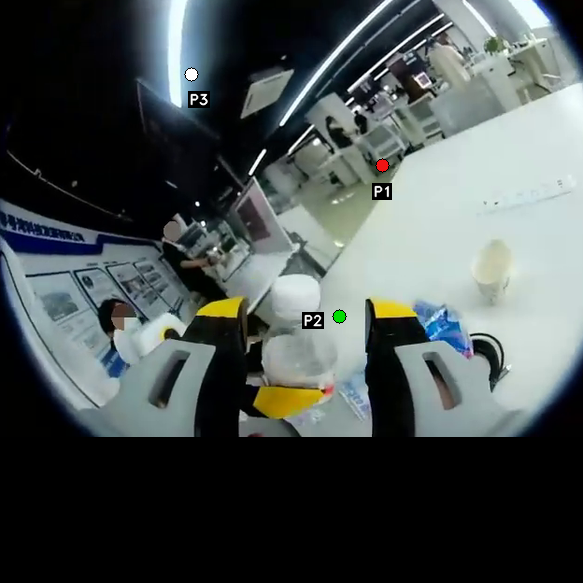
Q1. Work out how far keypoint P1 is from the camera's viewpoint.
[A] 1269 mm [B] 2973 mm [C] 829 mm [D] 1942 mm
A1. [B] 2973 mm

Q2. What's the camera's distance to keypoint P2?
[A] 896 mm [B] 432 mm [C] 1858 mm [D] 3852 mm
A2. [B] 432 mm

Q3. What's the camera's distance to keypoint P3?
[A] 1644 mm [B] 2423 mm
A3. [A] 1644 mm

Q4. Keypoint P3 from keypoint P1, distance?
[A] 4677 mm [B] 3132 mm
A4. [B] 3132 mm

